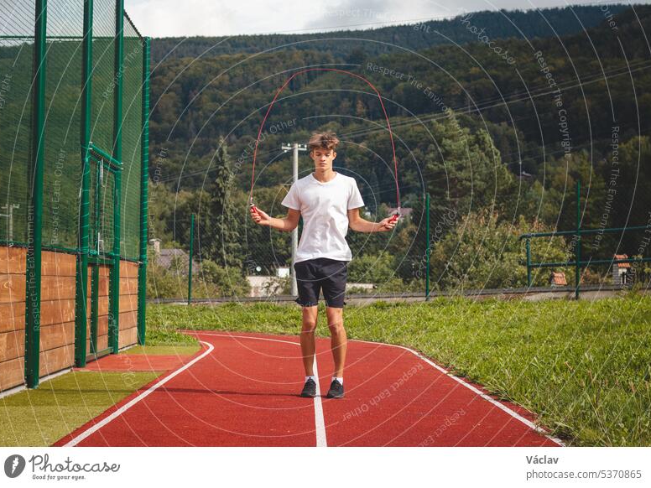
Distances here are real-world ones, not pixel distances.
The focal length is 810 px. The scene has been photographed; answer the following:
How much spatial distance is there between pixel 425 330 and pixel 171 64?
49.9 ft

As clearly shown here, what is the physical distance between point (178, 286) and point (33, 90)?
61.5 feet

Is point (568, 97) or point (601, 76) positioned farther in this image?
point (568, 97)

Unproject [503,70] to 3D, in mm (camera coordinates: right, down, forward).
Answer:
(7721, -7539, 35055)

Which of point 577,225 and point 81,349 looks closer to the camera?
point 81,349

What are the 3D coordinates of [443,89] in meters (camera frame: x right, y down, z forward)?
(5.55, -7.29, 38.11)

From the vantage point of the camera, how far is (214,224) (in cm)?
3252

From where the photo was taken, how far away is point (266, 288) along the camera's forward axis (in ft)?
85.0

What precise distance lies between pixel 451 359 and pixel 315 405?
4.36 m

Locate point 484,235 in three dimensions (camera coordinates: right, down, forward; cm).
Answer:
(459, -25, 2336)

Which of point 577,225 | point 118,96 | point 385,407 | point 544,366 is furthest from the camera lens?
point 577,225

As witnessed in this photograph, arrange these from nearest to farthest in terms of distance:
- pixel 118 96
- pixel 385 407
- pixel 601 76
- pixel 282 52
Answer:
pixel 385 407 < pixel 118 96 < pixel 601 76 < pixel 282 52

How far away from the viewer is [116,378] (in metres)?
9.77

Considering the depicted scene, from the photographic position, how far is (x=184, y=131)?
128 feet

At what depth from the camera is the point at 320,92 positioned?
2828 centimetres

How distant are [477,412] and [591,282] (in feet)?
49.1

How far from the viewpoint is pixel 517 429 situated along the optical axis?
6.34 m

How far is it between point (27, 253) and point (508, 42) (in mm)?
18288

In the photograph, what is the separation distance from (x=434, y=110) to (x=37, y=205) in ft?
135

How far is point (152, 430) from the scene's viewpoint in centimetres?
623

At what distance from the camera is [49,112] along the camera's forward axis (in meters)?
9.39

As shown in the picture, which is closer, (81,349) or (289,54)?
(81,349)

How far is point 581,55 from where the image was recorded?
25.7 meters
